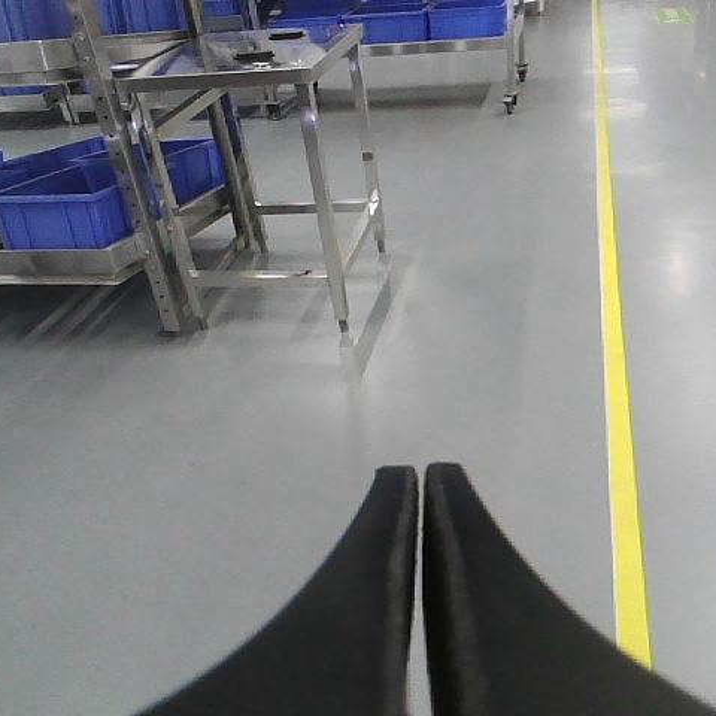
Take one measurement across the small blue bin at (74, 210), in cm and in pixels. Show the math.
Real size ≈ 35.5 cm
Edges: (2, 236), (120, 194)
Apparent size = sqrt((120 - 2)^2 + (236 - 194)^2) = 125 px
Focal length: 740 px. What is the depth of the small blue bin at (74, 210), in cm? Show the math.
Depth = focal length * real size / apparent size = 740 * 35.5 / 125 = 210.2 cm
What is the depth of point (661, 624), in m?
1.28
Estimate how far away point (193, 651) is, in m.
1.18
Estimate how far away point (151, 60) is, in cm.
211.4
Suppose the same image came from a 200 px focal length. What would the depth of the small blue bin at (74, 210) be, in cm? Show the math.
Depth = focal length * real size / apparent size = 200 * 35.5 / 125 = 56.8 cm
